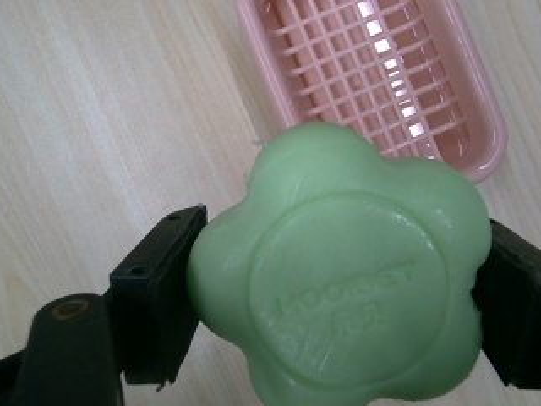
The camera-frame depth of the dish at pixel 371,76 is 6.5 inches.
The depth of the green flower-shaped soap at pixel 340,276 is 2.5 inches.
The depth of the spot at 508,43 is 6.9 inches.
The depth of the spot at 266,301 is 2.6 inches.
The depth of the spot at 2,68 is 7.5 inches.
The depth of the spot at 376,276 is 2.5 inches.
